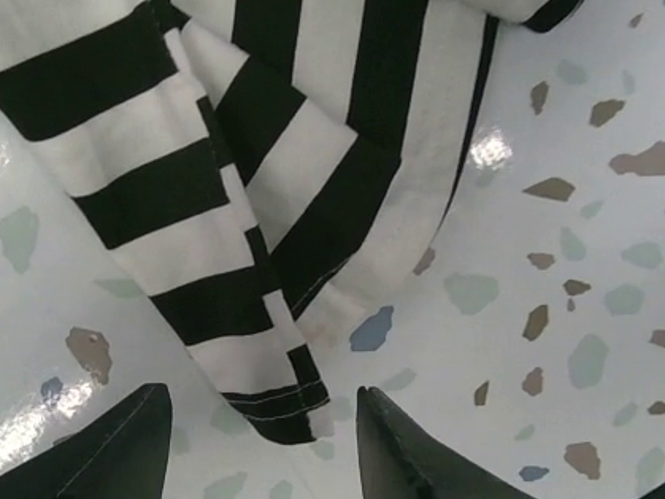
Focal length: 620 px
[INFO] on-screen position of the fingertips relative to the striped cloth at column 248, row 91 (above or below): below
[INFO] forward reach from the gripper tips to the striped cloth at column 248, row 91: 0.082 metres
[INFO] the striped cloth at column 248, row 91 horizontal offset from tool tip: 0.005 metres left
